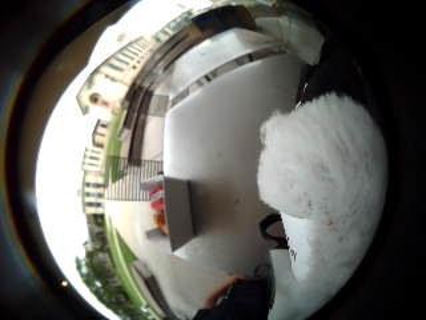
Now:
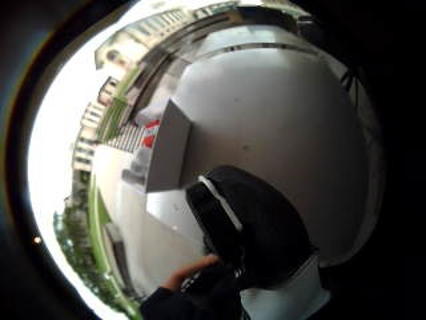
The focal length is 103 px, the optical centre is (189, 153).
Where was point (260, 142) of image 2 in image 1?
[247, 191]
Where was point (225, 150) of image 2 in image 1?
[220, 202]
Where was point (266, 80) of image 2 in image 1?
[244, 121]
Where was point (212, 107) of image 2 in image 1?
[200, 161]
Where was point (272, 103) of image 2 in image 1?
[253, 149]
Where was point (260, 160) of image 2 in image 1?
[250, 207]
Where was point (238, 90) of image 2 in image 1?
[219, 139]
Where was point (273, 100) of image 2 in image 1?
[254, 145]
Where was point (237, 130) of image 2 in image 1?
[226, 183]
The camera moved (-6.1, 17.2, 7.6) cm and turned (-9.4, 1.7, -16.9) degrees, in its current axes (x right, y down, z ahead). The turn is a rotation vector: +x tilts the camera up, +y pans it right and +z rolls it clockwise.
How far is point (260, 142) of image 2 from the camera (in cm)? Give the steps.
Match in image 1: (247, 191)
Lens distortion: too large to triangulate
Estimated depth ≈ 27.9 cm
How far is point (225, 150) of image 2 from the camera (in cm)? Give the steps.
Match in image 1: (220, 202)
Lens distortion: too large to triangulate
Estimated depth ≈ 34.0 cm
